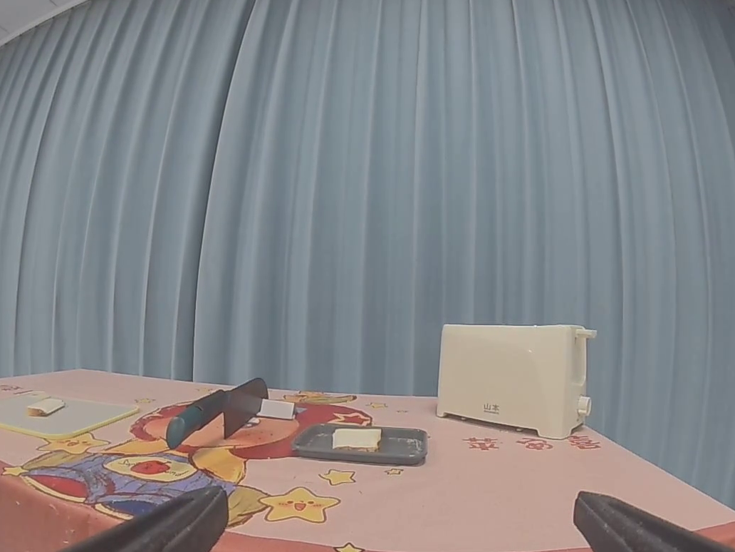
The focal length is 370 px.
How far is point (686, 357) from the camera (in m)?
1.267
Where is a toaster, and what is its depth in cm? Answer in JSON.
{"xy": [511, 376], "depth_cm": 52.9}
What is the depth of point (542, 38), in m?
1.317
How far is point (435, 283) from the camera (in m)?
1.307
